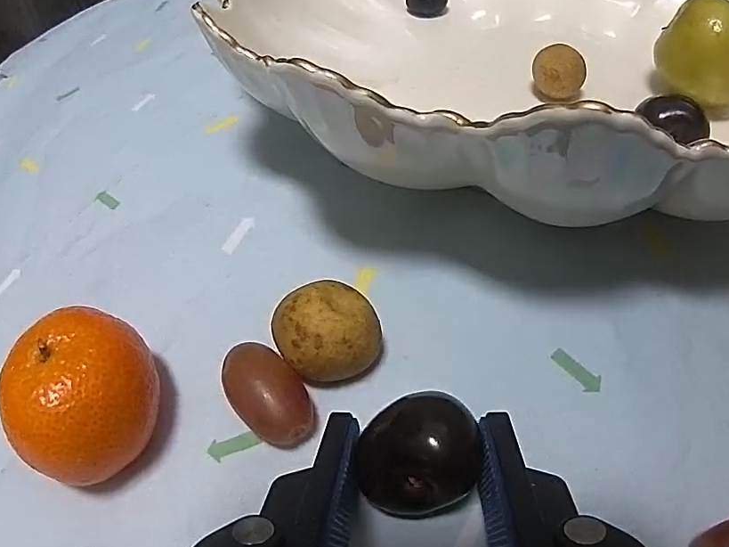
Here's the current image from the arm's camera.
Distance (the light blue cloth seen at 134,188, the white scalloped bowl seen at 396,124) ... 13.0 centimetres.
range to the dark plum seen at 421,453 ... 10.5 centimetres.
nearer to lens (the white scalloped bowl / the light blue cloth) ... The white scalloped bowl.
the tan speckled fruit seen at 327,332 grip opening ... 2.6 centimetres.
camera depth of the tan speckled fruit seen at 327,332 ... 12.8 centimetres.
